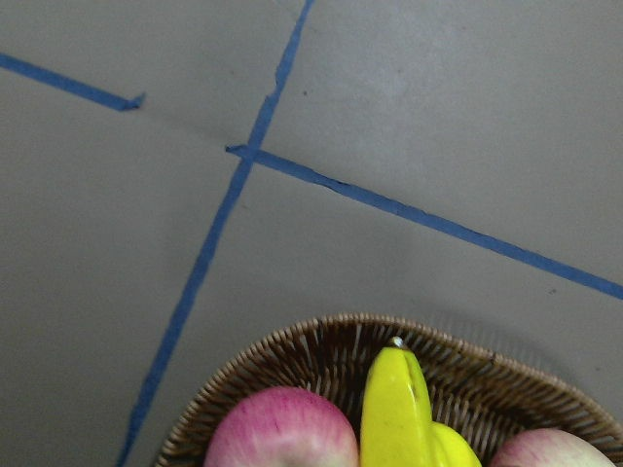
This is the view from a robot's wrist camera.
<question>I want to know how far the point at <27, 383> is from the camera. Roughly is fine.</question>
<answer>0.28m.</answer>
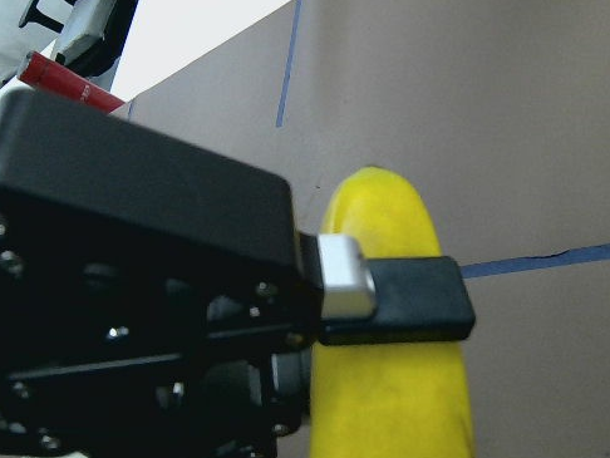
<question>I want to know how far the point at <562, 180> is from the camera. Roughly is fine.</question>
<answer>0.38m.</answer>
